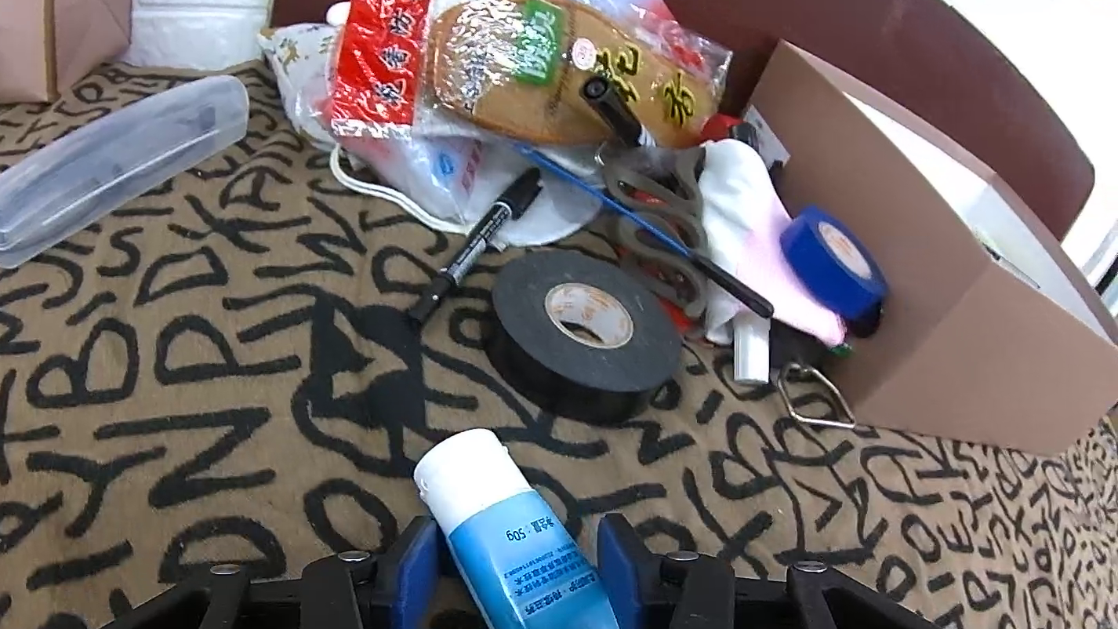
- Suppose each object is pasted where the other one was. Is the blue tape roll at (833, 262) now to the left or right of the blue hand cream tube?
= left
- On a mirror-reversed display of this view, which side of the blue tape roll at (833, 262) would the blue hand cream tube show up on, left or right?
= right
- Suppose one were moved onto the camera's line of sight to the other, both keeping their distances. Which of the black tape roll at (586, 332) or the blue hand cream tube would be blocked?
= the black tape roll
